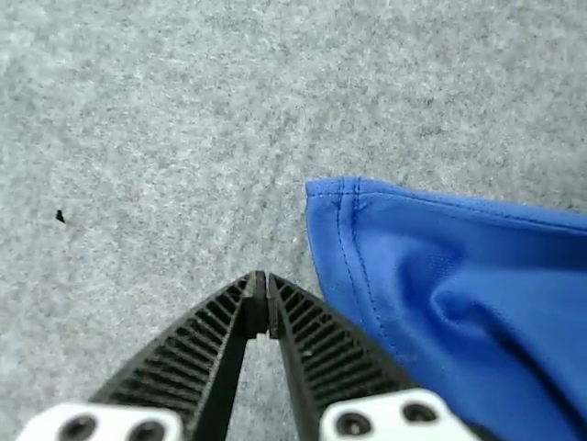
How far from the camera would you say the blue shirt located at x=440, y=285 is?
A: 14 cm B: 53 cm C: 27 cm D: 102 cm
A: 14 cm
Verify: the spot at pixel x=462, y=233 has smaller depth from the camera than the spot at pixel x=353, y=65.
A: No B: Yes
B: Yes
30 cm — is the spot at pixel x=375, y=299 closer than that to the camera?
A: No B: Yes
B: Yes
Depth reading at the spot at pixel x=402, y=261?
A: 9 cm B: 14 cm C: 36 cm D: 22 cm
B: 14 cm
